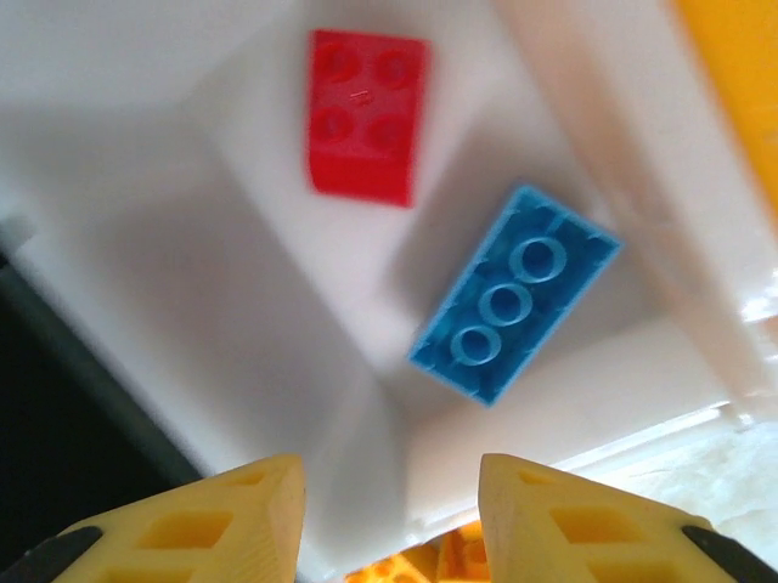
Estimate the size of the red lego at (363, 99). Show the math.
Physical size ≈ 4.5 cm
Endpoints: (352, 197), (371, 35)
Size in the image = √((371 - 352)² + (197 - 35)²) = 163 px
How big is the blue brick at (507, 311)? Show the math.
Physical size ≈ 6.3 cm
Endpoints: (458, 387), (572, 211)
Size in the image = √((572 - 458)² + (387 - 211)²) = 210 px
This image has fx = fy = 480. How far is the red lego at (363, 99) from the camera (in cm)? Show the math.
Distance = focal length · physical size / size in the image = 480 · 4.5 / 163 = 13.3 cm
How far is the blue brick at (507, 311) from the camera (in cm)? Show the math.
Distance = focal length · physical size / size in the image = 480 · 6.3 / 210 = 14.4 cm
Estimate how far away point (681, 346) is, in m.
0.160
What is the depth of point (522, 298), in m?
0.138
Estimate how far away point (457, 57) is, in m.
0.140
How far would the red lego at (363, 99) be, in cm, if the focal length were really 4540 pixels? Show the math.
Distance = focal length · physical size / size in the image = 4540 · 4.5 / 163 = 125.3 cm
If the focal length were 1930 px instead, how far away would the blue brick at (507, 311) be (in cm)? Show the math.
Distance = focal length · physical size / size in the image = 1930 · 6.3 / 210 = 57.9 cm
